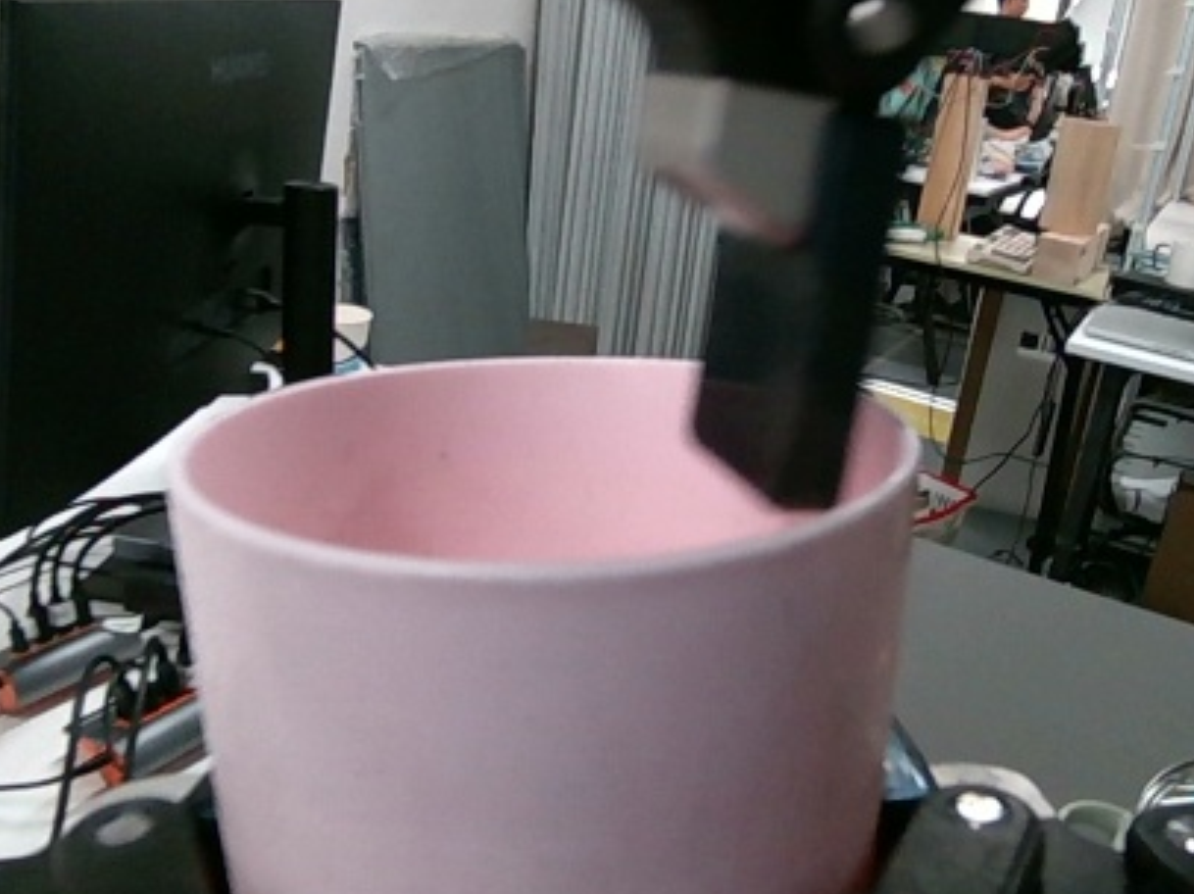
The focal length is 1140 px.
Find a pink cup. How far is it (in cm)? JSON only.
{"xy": [542, 689], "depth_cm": 7.9}
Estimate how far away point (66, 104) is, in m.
0.646
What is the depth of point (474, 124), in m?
2.443
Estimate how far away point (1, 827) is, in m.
0.643
